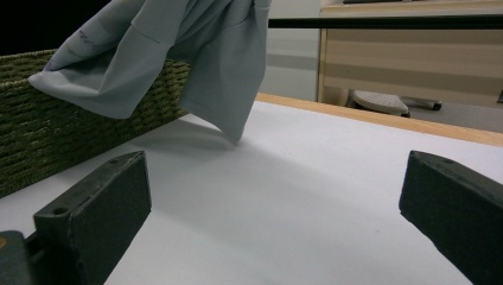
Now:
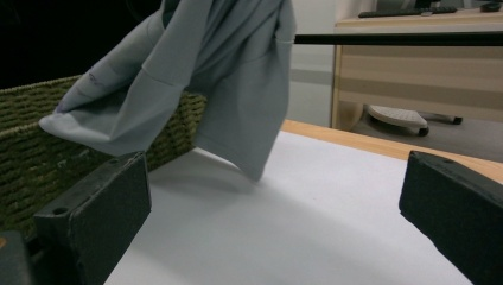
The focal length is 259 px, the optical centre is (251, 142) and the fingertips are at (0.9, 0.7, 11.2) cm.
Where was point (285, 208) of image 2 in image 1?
[265, 163]
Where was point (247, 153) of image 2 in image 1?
[227, 115]
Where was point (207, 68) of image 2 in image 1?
[191, 34]
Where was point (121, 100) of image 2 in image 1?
[110, 59]
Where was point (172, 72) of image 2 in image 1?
[159, 30]
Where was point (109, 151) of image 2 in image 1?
[98, 111]
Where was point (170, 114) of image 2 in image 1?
[156, 74]
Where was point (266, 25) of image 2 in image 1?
out of view
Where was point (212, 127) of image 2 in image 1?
[196, 91]
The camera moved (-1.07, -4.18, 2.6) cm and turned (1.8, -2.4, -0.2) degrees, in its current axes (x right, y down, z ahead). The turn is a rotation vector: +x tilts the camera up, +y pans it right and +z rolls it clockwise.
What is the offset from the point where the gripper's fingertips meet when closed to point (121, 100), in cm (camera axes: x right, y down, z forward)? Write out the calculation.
In image 1: (110, 59)
Lens distortion: small
Corrected for the turn = (110, 59) rotated by (-1.8, 2.4, 0.2) degrees = (125, 69)
Shift in y = 69 - 100 = -31 px
Pixels from centre = 69 - 142 = -73 px
Depth = (focal length * move down - pixels from centre * move ahead) / shift = (259 * (-4.18) - (-73) * 2.6) / (-31) = (-1082.62 - (-189.8)) / (-31) = -892.82 / (-31) = 28.8 cm
Right of the camera = (x - centre x) * depth / focal length = (121 - 251) * 28.8 / 259 = -14.5 cm
Down from the camera = (y - centre y) * depth / focal length = (100 - 142) * 28.8 / 259 = -4.7 cm
From the fingertips = (right, down, depth) - fingertips = (-14.5, -4.7, 28.8) - (0.9, 0.7, 11.2) = (-15.4, -5.4, 17.6) cm
Is that point where the fingertips would close? no
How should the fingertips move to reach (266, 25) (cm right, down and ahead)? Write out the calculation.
In image 1: out of view, so can't triangulate
Estimated depth: about 23.9 cm
Right of the camera = (x - centre x) * depth / focal length = (266 - 251) * 23.9 / 259 = 1.4 cm
Down from the camera = (y - centre y) * depth / focal length = (25 - 142) * 23.9 / 259 = -10.8 cm
From the fingertips = (right, down, depth) - fingertips = (1.4, -10.8, 23.9) - (0.9, 0.7, 11.2) = (0.5, -11.5, 12.7) cm
Is that point where the fingertips would close? no
